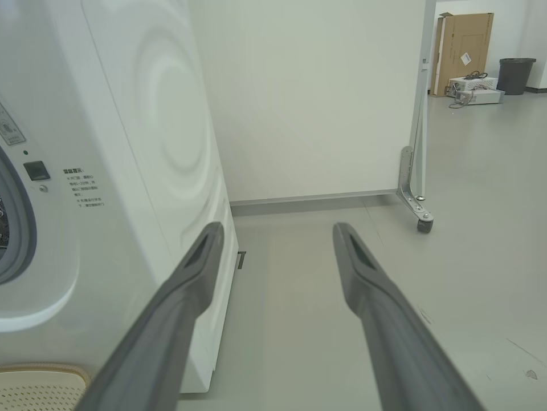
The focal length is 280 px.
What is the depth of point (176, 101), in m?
0.476
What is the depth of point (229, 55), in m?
0.799
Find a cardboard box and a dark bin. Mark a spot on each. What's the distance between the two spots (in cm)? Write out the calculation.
Cardboard box: pixel (463, 48), depth ≈ 272.3 cm
Dark bin: pixel (515, 74), depth ≈ 260.5 cm
Gap in the image plane ≈ 55.1 cm
Depth gap = 272.3 − 260.5 = 11.8 cm
Distance = √(gap in the image plane² + depth gap²) = √(55.1² + 11.8²) = 56.3 cm
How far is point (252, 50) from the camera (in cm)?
79.1
